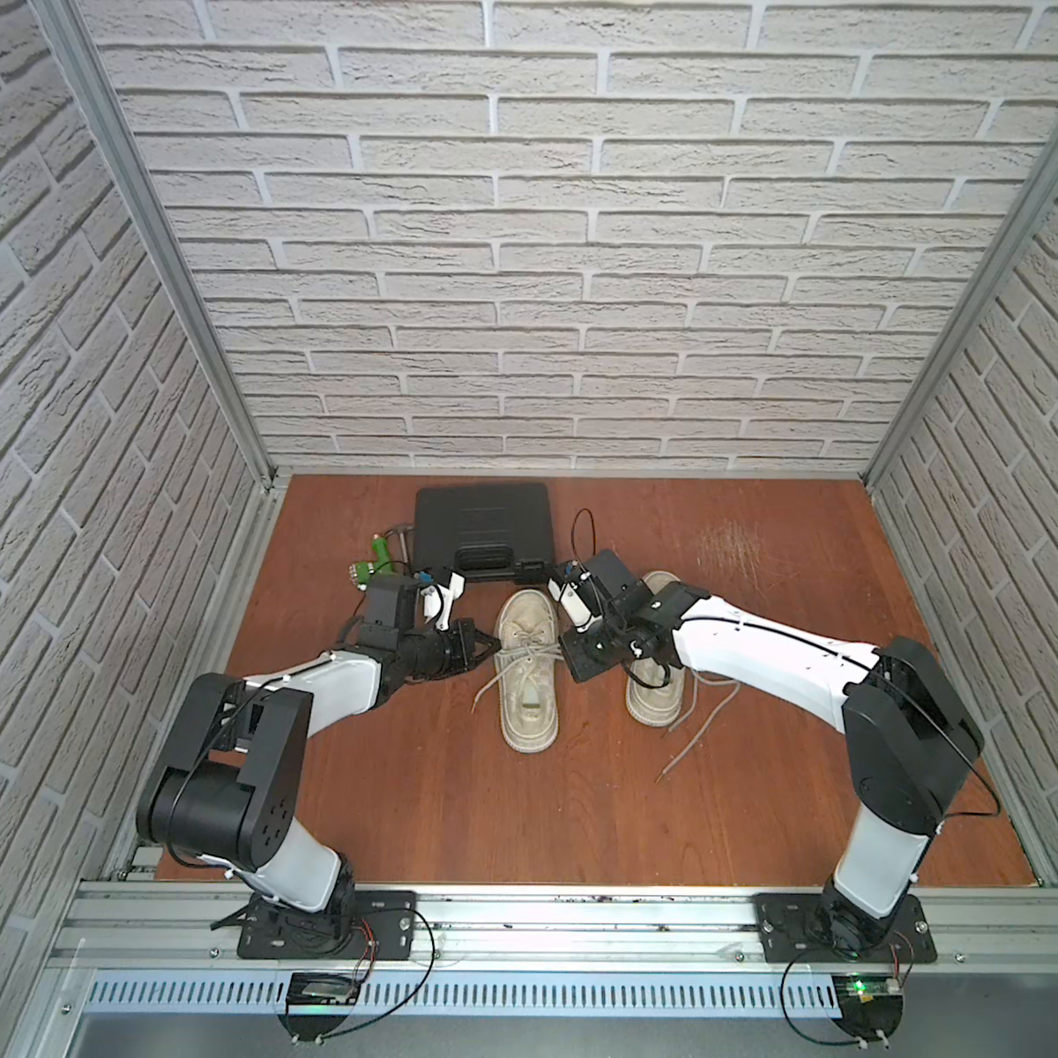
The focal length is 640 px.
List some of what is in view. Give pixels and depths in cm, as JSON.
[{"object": "black plastic tool case", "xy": [495, 527], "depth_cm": 110.1}, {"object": "aluminium front rail frame", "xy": [1034, 973], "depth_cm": 75.3}]
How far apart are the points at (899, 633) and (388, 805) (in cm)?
82.2
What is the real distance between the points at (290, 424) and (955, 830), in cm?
122.0
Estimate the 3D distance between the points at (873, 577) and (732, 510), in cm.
25.9
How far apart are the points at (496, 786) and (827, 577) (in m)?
0.65
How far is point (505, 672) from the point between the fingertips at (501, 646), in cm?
3.8
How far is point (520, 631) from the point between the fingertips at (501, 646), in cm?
5.2
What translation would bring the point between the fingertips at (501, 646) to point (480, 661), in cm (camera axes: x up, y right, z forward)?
-1.0, -2.5, -5.8
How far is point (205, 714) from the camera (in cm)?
48.3
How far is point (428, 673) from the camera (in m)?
0.82
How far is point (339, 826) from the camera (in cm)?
83.2
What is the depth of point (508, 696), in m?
0.89
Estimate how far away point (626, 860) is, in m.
0.81
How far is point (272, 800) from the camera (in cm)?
46.7
